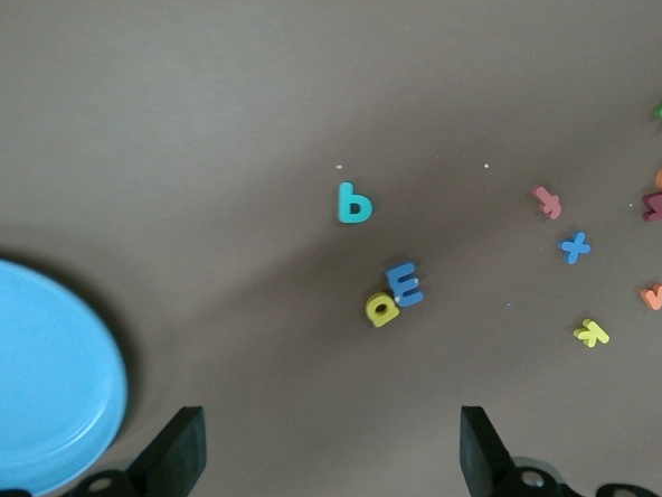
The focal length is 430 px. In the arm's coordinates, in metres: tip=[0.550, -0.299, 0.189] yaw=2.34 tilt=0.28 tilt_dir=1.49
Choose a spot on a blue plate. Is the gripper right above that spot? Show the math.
Blue plate: at (63, 376)
Where the gripper would land: (302, 258)
Error right in the image ≈ -0.188 m
Error up in the image ≈ -0.077 m
Image right, in the arm's axes = (cos(yaw), sin(yaw)) = (cos(2.34), sin(2.34)) = (-0.696, 0.718)
Image up, in the arm's axes = (-sin(yaw), cos(yaw)) = (-0.718, -0.696)
Move = error right × image right + error up × image up = -0.188 × (-0.696, 0.718) + (-0.077) × (-0.718, -0.696) = (0.186, -0.081) m
Target = tip + move = (0.550, -0.299) + (0.186, -0.081) = (0.736, -0.380) m
Length of the move = √(0.186² + (-0.081)²) = 0.203 m
Lined up (within 0.02 m)? 0.203 ≥ 0.02, so no
